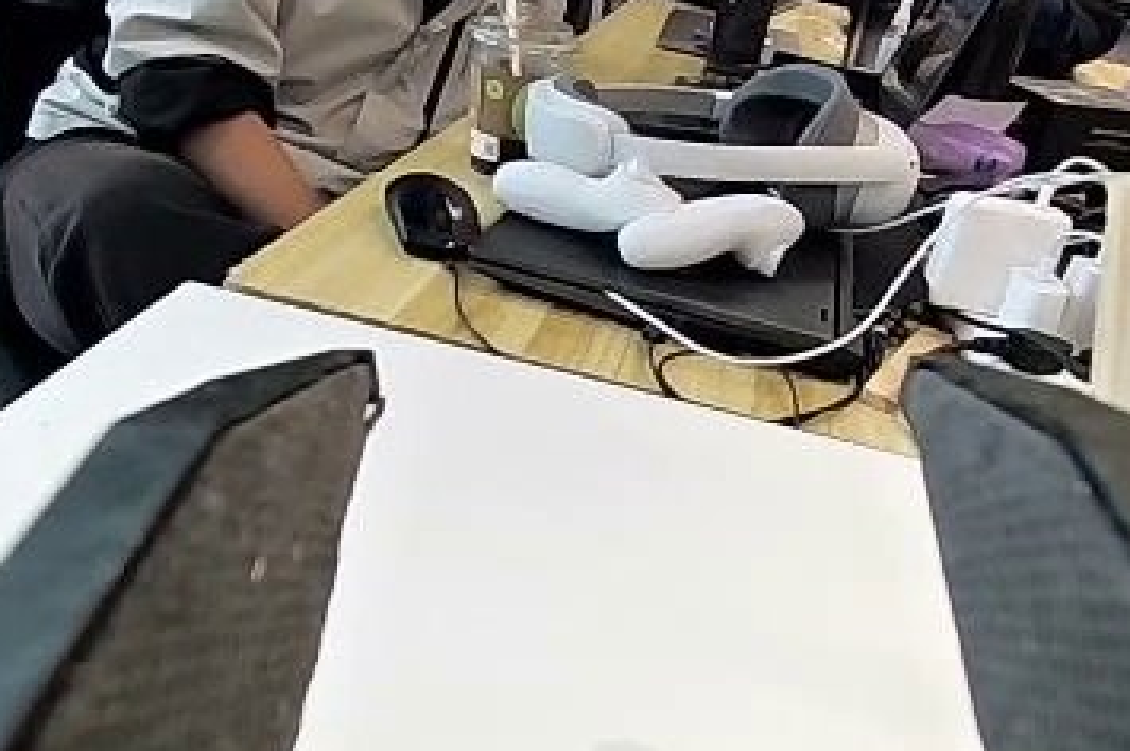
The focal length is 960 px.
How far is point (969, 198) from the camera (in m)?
0.65
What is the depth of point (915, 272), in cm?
71.3
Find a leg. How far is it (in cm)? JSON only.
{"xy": [109, 224], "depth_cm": 78.5}
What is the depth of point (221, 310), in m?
0.54
